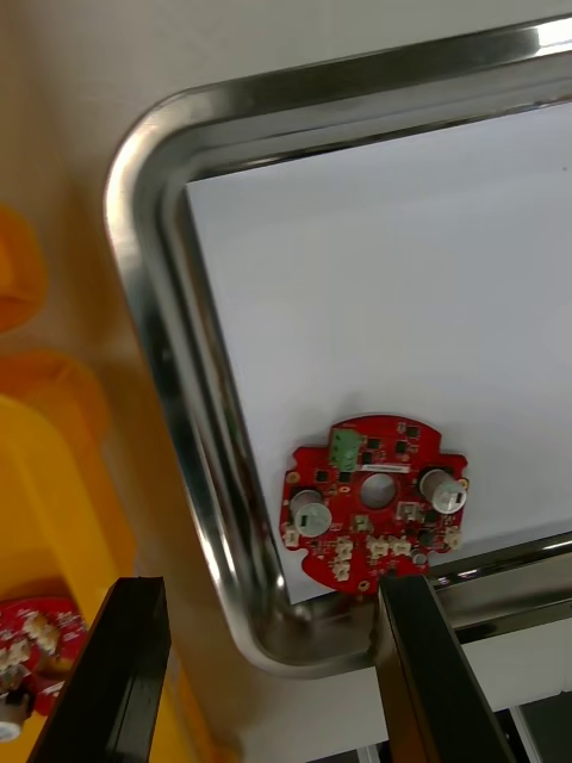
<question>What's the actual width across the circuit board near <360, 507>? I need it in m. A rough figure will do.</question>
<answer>0.09 meters</answer>
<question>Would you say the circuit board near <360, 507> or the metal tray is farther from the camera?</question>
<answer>the circuit board</answer>
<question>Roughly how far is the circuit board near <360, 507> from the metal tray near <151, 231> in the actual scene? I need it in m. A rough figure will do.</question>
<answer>0.15 meters</answer>
